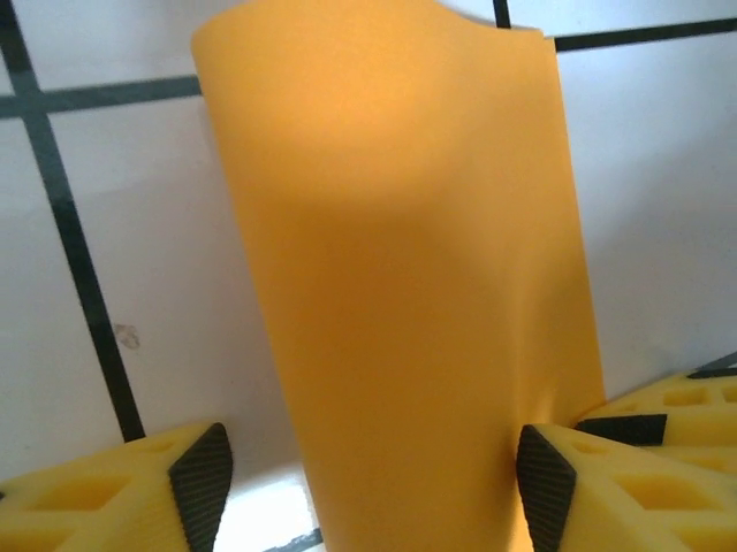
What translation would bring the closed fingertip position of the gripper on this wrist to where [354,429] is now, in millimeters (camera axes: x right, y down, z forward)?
(-4, -2, 4)

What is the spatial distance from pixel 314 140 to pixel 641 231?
9.6 centimetres

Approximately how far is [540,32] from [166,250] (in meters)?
0.10

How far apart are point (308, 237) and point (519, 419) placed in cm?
6.9

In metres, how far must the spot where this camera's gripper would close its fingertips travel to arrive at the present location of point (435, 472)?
0.02

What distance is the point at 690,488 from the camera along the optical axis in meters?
0.07

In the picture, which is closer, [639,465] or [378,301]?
[639,465]

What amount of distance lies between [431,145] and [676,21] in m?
0.09

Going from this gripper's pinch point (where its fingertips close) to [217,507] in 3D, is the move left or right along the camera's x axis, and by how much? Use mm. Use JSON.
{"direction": "left", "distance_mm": 32}

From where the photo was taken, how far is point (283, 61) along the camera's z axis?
0.09 meters

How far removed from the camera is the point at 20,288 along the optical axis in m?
0.08

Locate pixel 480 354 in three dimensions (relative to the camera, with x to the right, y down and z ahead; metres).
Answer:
(0.027, 0.018, 0.106)

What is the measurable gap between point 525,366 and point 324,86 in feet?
0.27

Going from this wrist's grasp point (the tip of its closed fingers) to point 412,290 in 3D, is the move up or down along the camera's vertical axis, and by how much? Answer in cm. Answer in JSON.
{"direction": "up", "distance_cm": 3.2}

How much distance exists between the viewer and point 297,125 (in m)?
0.09

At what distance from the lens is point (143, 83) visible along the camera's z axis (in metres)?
0.08

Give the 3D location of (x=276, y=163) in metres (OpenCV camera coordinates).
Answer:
(-0.017, -0.022, 0.088)

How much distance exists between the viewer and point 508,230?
0.11 meters

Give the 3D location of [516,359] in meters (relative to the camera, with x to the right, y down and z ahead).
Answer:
(0.037, 0.020, 0.112)

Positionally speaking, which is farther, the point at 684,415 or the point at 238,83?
the point at 684,415

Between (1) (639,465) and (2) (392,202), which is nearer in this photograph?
(1) (639,465)

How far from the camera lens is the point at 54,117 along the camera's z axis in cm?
8.0

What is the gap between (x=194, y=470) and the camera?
0.08m

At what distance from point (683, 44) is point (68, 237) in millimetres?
159

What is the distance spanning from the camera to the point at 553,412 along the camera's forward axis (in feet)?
0.39
